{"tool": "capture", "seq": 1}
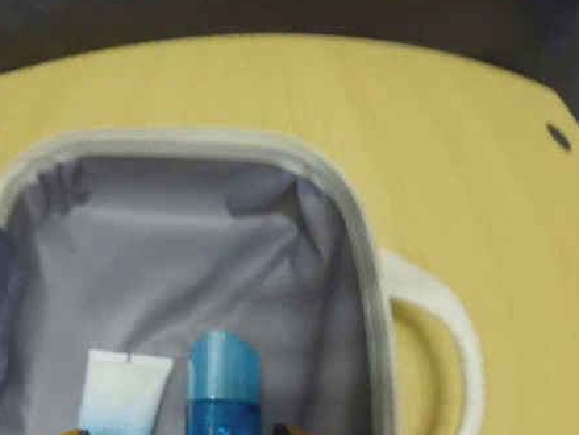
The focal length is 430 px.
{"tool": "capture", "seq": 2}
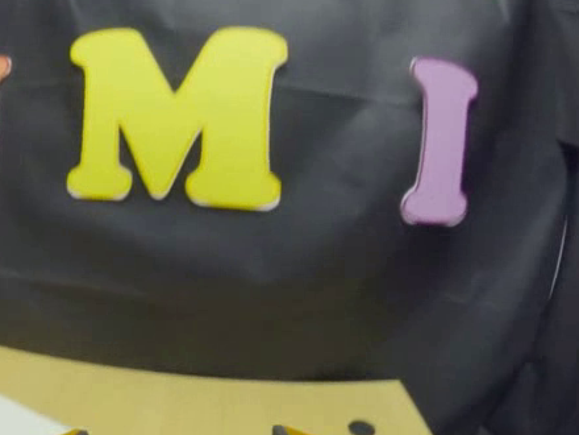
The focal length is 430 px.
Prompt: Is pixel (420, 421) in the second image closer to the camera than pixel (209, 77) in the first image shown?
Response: No.

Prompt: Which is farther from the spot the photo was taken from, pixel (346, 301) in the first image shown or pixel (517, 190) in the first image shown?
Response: Pixel (517, 190) in the first image shown.

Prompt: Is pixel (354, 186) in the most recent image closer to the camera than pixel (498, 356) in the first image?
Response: No.

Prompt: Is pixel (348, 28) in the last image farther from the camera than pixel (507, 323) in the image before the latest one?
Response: Yes.

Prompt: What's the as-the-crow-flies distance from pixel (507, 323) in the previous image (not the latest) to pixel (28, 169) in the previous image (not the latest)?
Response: 14.4 inches.

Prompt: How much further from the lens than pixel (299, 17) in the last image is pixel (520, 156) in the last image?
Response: 5.1 inches.

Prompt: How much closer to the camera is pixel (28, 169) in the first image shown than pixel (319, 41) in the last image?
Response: 16.8 inches.

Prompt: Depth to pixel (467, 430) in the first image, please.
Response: 7.0 inches.

